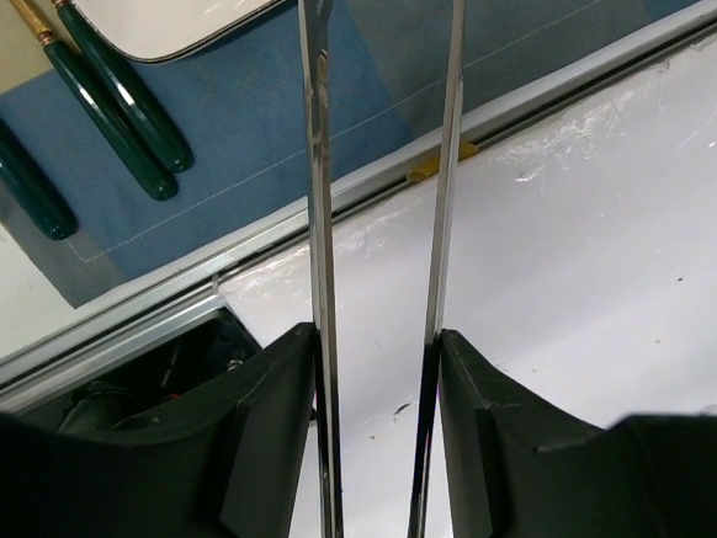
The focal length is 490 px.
Input: Pushing the white plate at pixel [154, 20] from its left side in the image, would it travel toward the middle or the edge of the photo?
Output: the middle
Input: Suppose a robot drags the white plate at pixel [154, 20] a little to the right. Relative to the image, is that away from the centre or toward the centre?
Output: toward the centre
